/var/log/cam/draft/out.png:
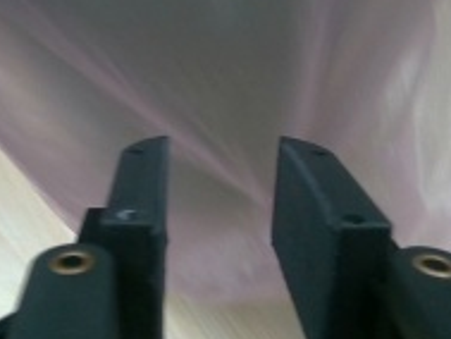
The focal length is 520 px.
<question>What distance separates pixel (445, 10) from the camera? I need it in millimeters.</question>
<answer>332</answer>
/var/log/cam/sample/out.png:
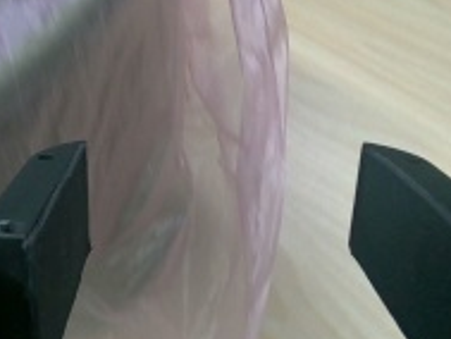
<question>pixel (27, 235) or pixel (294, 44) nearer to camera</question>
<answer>pixel (27, 235)</answer>
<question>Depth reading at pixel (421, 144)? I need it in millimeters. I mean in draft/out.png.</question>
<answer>282</answer>
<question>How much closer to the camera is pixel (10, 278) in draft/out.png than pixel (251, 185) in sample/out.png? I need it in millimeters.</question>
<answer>61</answer>
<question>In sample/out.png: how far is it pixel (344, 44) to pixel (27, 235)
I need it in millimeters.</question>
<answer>351</answer>
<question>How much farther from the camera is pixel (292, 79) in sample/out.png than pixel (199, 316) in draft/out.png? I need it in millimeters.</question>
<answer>129</answer>
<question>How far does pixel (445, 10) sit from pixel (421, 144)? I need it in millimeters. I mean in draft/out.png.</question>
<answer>105</answer>
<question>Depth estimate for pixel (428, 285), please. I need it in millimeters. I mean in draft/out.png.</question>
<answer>69</answer>
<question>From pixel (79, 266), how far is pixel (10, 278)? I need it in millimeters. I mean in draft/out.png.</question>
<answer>213</answer>
